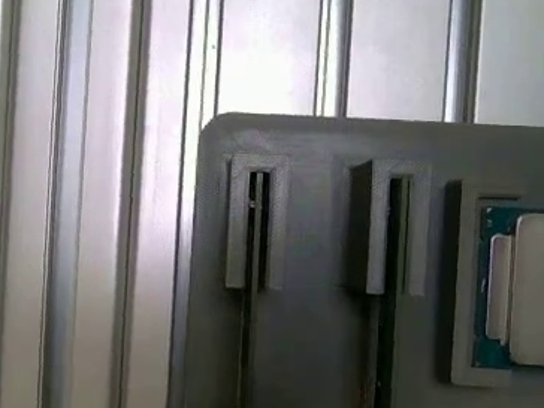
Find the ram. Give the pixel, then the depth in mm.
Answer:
(247, 322), 169 mm

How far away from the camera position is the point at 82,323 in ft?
0.568

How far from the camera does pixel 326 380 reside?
0.571 feet

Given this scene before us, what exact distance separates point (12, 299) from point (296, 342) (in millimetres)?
88

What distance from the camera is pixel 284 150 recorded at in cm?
17.8

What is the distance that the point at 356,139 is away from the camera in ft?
0.590

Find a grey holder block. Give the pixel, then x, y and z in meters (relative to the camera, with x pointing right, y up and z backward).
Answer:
(310, 378), at (0.011, -0.052, -0.174)

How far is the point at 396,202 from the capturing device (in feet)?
0.524

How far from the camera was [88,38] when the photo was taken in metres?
0.180

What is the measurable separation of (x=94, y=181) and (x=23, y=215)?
0.025m

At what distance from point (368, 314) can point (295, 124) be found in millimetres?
60

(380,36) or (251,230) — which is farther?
(380,36)

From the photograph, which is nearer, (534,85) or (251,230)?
(251,230)

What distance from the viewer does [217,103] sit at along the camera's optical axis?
7.16 inches

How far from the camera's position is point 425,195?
15.9cm

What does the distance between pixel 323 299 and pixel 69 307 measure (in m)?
0.078

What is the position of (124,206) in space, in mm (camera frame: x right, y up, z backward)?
(-45, -1, -177)

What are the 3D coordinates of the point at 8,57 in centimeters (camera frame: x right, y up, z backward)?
(-8.1, 4.5, -17.6)
